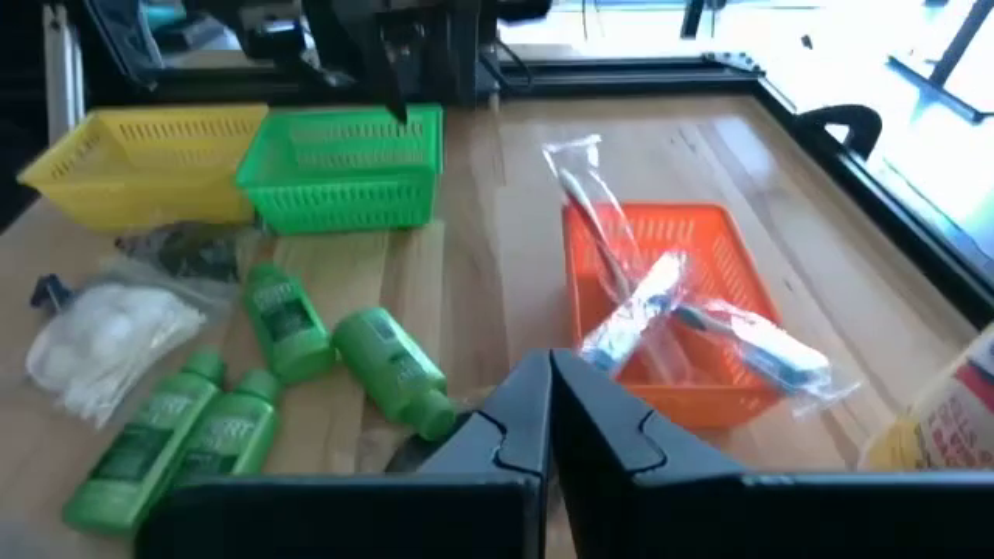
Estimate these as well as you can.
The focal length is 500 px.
<question>Am I right that the green bottle at x=291, y=333 is wider than 3 in?
a) No
b) Yes</question>
<answer>a</answer>
<question>For a two-finger grasp, how wide is the green tray at x=305, y=162?
a) 4 in
b) 12 in
c) 6 in
d) 9 in</question>
<answer>c</answer>
<question>Please compute the straight-line distance between the green tray at x=305, y=162 and the orange tray at x=726, y=396.
a) 58 in
b) 15 in
c) 114 in
d) 30 in</question>
<answer>b</answer>
<question>I want the one farther from the camera, the green tray at x=305, y=162 or the green bottle at x=291, y=333.
a) the green tray
b) the green bottle</question>
<answer>a</answer>
